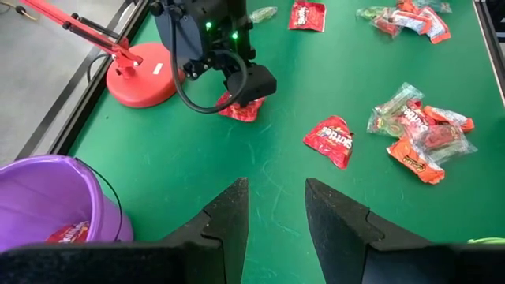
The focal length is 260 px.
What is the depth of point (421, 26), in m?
0.491
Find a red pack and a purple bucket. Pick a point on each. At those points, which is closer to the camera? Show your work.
Red pack: pixel (328, 139), depth ≈ 40.0 cm
Purple bucket: pixel (53, 198), depth ≈ 32.5 cm
Compare the depths: 32.5 < 40.0
Answer: purple bucket
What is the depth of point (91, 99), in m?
0.475
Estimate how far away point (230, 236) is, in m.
0.063
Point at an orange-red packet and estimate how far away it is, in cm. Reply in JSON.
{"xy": [402, 150], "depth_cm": 37.5}
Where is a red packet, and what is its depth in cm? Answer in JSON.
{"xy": [245, 114], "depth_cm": 41.8}
